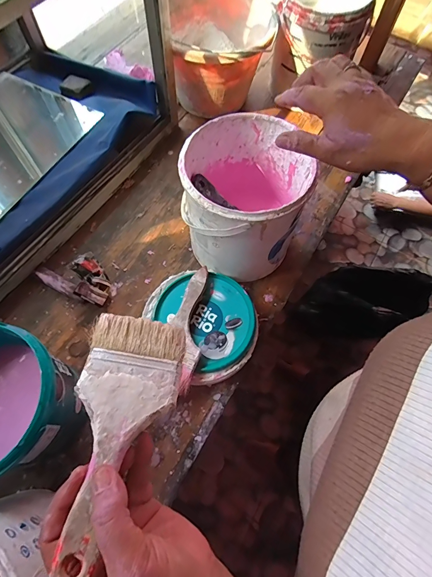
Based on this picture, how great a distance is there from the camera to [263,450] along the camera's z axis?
1.049 meters

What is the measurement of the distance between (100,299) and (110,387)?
0.302 metres

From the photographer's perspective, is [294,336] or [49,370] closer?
[49,370]

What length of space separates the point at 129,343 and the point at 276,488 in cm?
97.1

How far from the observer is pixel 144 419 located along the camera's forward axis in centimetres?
23.8

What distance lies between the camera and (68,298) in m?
0.546

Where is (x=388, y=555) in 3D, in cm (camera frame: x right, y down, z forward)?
(10.1, 15.6, 19.1)

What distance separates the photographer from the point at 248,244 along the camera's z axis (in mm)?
455

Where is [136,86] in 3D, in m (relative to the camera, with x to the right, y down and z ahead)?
(-0.156, -0.396, 0.639)

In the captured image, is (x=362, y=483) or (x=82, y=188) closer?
(x=362, y=483)

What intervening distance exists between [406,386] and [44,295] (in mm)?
533

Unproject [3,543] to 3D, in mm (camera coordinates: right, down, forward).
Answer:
(-182, 218, 278)

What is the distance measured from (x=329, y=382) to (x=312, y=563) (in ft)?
3.091

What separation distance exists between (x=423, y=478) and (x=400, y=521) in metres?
0.029

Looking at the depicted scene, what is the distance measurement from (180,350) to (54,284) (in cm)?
36.7

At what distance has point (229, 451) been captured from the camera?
41.22 inches

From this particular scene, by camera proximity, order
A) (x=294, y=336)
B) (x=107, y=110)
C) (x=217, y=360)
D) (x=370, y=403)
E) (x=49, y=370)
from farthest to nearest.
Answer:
1. (x=294, y=336)
2. (x=107, y=110)
3. (x=217, y=360)
4. (x=49, y=370)
5. (x=370, y=403)

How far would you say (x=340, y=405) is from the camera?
0.353m

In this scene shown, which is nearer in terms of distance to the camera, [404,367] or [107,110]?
[404,367]

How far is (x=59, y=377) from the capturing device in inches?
15.80

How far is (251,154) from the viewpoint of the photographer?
0.526 meters

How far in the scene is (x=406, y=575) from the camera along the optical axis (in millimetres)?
181

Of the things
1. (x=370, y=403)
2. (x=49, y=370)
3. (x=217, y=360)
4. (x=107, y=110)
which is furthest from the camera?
(x=107, y=110)
